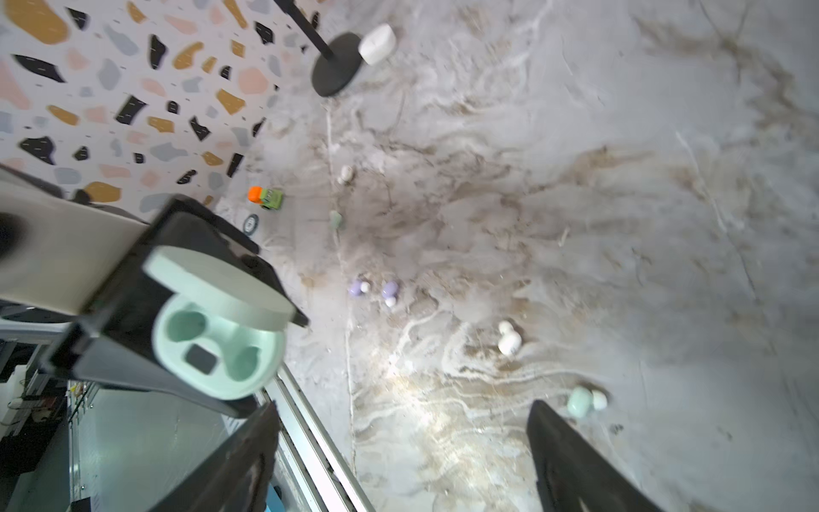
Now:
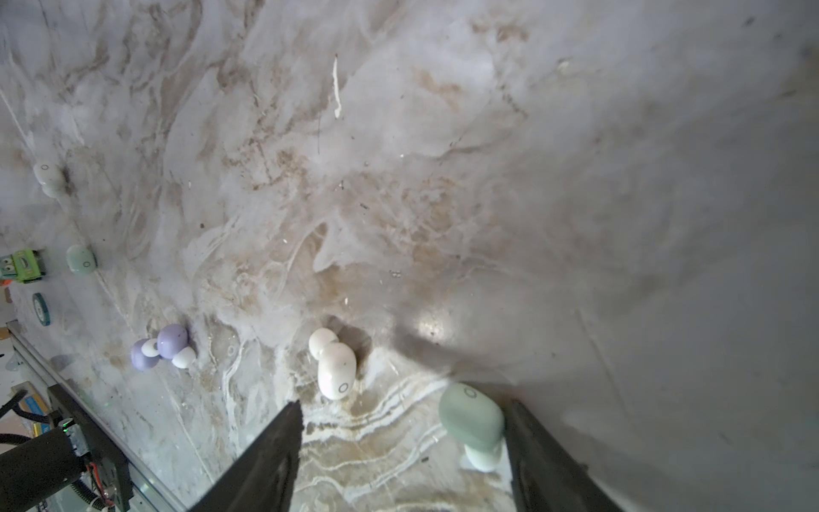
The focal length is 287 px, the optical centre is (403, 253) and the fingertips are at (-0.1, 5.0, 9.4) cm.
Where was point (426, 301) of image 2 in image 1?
[570, 332]
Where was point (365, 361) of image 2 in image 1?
[522, 346]
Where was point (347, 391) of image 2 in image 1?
[506, 356]
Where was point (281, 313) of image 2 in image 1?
[478, 306]
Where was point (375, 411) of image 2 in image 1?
[515, 372]
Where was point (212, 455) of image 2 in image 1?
[363, 364]
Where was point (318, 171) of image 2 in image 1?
[538, 259]
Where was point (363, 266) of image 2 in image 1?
[543, 305]
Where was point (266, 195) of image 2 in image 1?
[501, 253]
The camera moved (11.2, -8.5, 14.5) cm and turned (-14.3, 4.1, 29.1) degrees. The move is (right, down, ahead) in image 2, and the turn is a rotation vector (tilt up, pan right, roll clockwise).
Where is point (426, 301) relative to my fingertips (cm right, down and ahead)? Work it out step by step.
Match in image 1: (570, 332)
Lens distortion: small
Without the rotation = (570, 332) rotated by (14.3, -4.1, -29.1) degrees = (543, 178)
Disparity in y = 178 − 301 = -123 px
Pixels from centre = 178 − 253 = -75 px
Depth = (focal length × move down − pixels from centre × move ahead) / disparity = (287 × (-8.5) − (-75) × 14.5) / (-123) = (-2439.5 − (-1087.5)) / (-123) = -1352 / (-123) = 11.0 cm
Right of the camera = (x − centre x) × depth / focal length = (426 − 403) × 11.0 / 287 = 0.9 cm
Down from the camera = (y − centre y) × depth / focal length = (301 − 253) × 11.0 / 287 = 1.8 cm
From the fingertips = (right, down, depth) − fingertips = (0.9, 1.8, 11.0) − (-0.1, 5.0, 9.4) = (1.0, -3.2, 1.6) cm
Between the fingers? no
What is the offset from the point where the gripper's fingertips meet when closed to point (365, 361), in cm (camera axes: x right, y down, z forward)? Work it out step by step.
Match in image 1: (522, 346)
Lens distortion: small
Without the rotation = (522, 346) rotated by (14.3, -4.1, -29.1) degrees = (508, 213)
Disparity in y = 213 − 361 = -148 px
Pixels from centre = 213 − 253 = -40 px
Depth = (focal length × move down − pixels from centre × move ahead) / disparity = (287 × (-8.5) − (-40) × 14.5) / (-148) = (-2439.5 − (-580)) / (-148) = -1859.5 / (-148) = 12.6 cm
Right of the camera ≈ -1.7 cm
Down from the camera ≈ 4.4 cm
From the fingertips = (right, down, depth) − fingertips = (-1.7, 4.4, 12.6) − (-0.1, 5.0, 9.4) = (-1.6, -0.6, 3.2) cm
Between the fingers? no
